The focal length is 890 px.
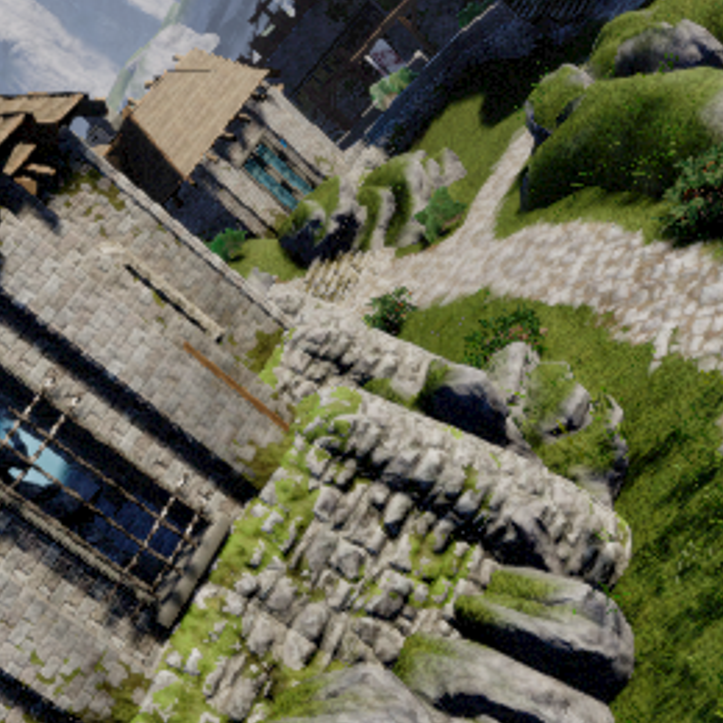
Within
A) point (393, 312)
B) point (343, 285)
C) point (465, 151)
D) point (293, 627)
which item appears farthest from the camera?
point (465, 151)

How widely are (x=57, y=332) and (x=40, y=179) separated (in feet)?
14.9

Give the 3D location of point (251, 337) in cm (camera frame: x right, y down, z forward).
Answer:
(-218, -41, 1681)

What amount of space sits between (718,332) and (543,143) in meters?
10.1

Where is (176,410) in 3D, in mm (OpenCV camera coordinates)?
(-2605, 693, 12028)

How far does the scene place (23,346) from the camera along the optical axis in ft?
36.9

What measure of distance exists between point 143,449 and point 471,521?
494 centimetres

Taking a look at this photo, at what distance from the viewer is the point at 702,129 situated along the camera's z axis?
19843mm

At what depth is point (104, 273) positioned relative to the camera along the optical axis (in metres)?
12.2

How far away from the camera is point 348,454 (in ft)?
42.5

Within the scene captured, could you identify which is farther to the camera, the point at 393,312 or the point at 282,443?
the point at 393,312

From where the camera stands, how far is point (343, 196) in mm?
32201

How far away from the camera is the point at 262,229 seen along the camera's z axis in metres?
36.1

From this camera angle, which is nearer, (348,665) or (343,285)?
(348,665)

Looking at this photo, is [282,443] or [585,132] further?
[585,132]

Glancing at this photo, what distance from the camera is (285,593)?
38.9 feet

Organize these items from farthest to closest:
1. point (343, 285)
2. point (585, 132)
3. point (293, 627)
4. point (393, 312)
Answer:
point (343, 285)
point (393, 312)
point (585, 132)
point (293, 627)

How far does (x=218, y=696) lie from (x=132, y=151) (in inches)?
1173

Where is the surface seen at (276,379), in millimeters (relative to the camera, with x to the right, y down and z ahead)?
(-1672, 373, 16534)

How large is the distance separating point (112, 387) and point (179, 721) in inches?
174

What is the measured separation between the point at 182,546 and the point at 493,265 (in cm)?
1453

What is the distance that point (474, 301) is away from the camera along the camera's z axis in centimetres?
2320

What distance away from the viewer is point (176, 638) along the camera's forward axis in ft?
37.0
